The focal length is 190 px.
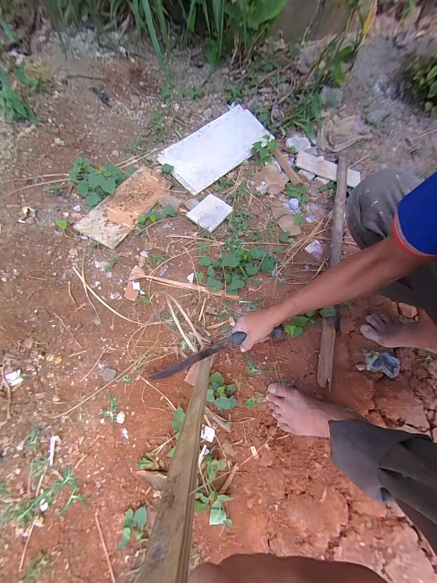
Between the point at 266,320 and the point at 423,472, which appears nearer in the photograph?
the point at 423,472

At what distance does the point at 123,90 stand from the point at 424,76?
5.084ft

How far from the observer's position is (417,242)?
27.3cm

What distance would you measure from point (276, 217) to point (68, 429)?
3.107 ft

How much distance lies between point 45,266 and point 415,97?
2005 millimetres

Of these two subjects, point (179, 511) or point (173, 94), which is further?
point (173, 94)

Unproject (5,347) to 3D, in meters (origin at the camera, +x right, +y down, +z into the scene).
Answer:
(-0.555, 0.146, 0.497)

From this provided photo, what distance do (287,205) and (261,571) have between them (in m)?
0.961

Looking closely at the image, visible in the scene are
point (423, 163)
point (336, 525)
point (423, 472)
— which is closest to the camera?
point (423, 472)

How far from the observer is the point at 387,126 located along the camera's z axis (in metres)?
1.064

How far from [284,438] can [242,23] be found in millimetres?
1645

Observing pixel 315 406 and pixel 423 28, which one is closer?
pixel 315 406

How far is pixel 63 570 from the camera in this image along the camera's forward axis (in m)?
0.411

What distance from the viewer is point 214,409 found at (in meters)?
0.514

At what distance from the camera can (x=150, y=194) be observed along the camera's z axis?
720 mm

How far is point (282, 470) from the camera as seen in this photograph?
1.533ft

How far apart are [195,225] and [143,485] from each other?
30.59 inches

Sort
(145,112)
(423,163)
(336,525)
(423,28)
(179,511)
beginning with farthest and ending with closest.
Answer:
(423,28) > (423,163) > (145,112) > (336,525) > (179,511)

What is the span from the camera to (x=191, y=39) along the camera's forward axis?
0.861 metres

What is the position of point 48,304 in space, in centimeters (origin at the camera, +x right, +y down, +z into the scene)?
(-48.5, 3.8, 54.4)

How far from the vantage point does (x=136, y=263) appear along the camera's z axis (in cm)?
63.7

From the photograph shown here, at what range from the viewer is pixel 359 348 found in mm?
600

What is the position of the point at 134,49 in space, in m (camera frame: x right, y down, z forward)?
(-0.367, -1.054, 0.831)
